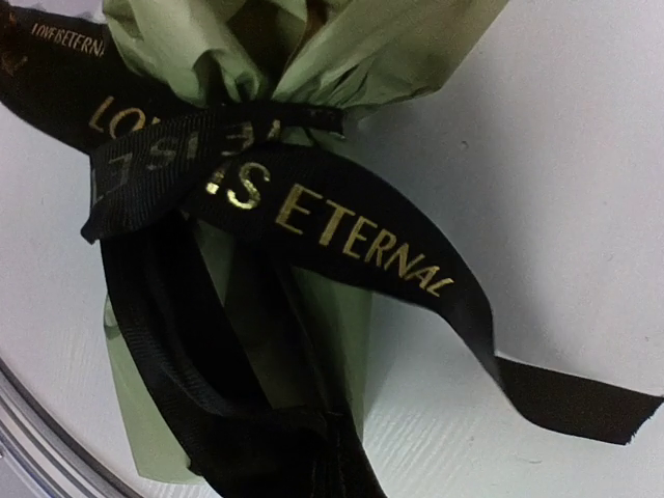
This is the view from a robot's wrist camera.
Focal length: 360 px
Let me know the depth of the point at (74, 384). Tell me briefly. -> Approximately 0.169 m.
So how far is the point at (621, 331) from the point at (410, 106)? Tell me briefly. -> Roughly 0.130 m in a straight line.
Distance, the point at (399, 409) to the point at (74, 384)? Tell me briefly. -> 0.186 m or so.
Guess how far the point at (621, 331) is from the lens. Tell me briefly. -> Maybe 0.113 m.
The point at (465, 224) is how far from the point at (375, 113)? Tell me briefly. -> About 0.054 m apart.
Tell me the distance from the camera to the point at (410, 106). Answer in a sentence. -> It's roughly 0.125 m from the lens.
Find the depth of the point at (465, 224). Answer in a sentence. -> That's 0.125 m.
